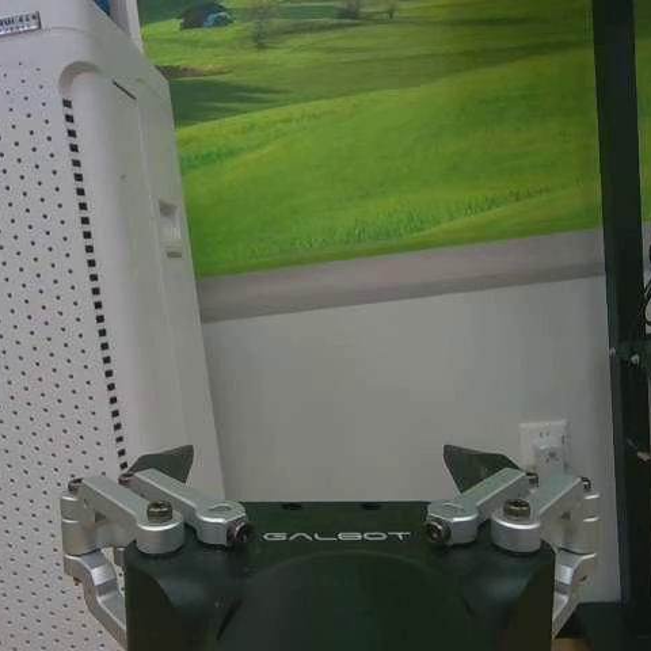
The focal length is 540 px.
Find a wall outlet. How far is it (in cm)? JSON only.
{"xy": [541, 440], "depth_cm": 97.6}
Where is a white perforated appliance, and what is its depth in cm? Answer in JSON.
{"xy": [29, 345], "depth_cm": 54.0}
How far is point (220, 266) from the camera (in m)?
1.00
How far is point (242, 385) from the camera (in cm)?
102.8
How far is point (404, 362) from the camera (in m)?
0.99
